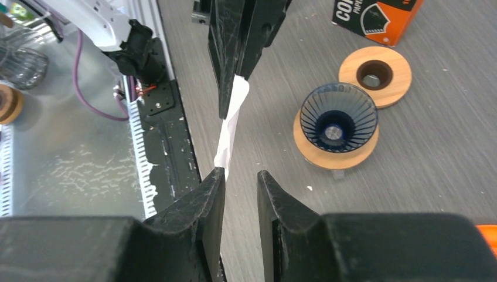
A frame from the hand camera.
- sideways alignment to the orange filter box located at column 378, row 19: right 240mm
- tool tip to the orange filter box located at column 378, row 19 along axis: 370mm
